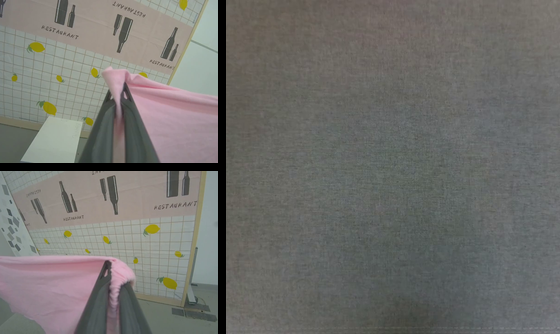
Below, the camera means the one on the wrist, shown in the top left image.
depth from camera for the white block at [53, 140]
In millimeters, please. 576mm.
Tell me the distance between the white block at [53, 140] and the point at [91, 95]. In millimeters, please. Somewhere around 297mm.
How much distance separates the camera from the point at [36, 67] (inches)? Estimated at 23.1in.
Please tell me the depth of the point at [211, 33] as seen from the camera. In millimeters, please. Approximately 723mm.
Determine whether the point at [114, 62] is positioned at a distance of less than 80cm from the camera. yep
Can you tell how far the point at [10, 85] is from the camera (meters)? It's about 0.613m away.
